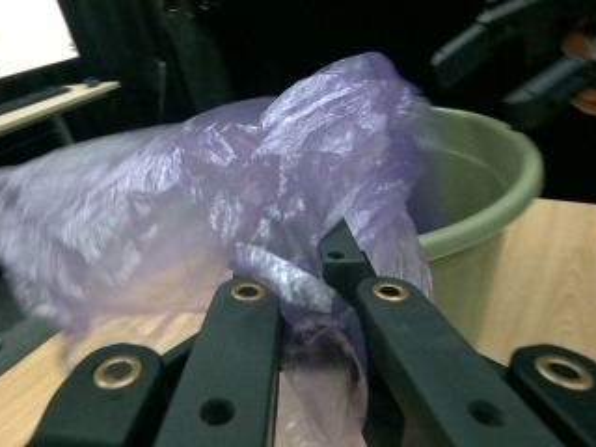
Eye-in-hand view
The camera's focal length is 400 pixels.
Can you estimate how far pixel column 466, row 302 is from the bucket at column 492, row 185?
[A] 9.5 cm [B] 17.8 cm [C] 5.1 cm
A

Pixel column 539, row 362 and pixel column 198, row 399: distance?
[A] 4.9 cm [B] 2.4 cm [C] 1.2 cm
A

I need to know which is nearer the camera, the bucket at column 492, row 185 or pixel column 466, row 302.
[A] pixel column 466, row 302 [B] the bucket at column 492, row 185
A

